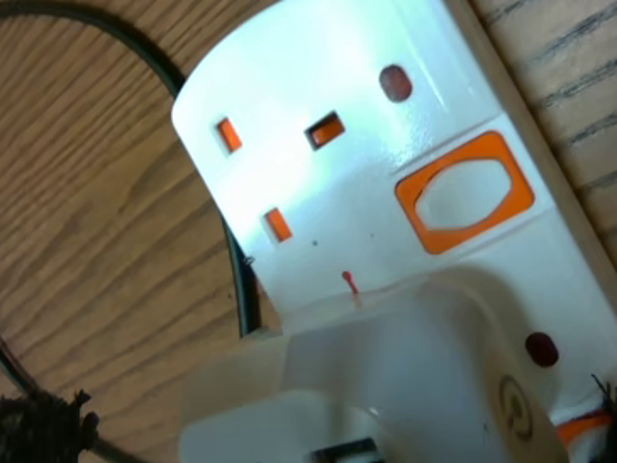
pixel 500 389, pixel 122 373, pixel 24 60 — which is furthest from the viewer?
pixel 122 373

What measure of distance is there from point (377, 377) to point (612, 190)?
0.208 ft

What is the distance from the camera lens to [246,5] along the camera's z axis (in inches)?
5.44

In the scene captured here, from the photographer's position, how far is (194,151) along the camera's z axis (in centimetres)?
12.7

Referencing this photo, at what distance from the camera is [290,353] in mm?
91

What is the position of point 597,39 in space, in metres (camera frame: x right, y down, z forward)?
(0.054, -0.036, 0.099)

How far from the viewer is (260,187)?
120 mm

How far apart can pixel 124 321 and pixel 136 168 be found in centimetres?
6.0

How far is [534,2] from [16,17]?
167 millimetres

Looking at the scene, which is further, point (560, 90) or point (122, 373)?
point (122, 373)

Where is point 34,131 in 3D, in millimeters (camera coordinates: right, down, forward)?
(-97, -36, 200)

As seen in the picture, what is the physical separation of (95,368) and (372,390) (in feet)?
0.579

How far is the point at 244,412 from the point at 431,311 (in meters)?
0.035

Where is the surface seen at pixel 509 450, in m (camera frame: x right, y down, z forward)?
(0.028, 0.030, 0.075)

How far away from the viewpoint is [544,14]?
102mm

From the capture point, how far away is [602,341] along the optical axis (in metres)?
0.095

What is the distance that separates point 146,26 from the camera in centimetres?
15.8

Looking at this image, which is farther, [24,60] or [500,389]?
[24,60]

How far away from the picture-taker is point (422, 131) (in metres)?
0.098

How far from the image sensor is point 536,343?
0.097m

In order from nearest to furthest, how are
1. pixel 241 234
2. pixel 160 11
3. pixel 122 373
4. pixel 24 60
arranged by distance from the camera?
pixel 241 234 < pixel 160 11 < pixel 24 60 < pixel 122 373

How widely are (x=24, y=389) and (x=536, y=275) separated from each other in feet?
0.784

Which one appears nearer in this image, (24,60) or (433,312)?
(433,312)
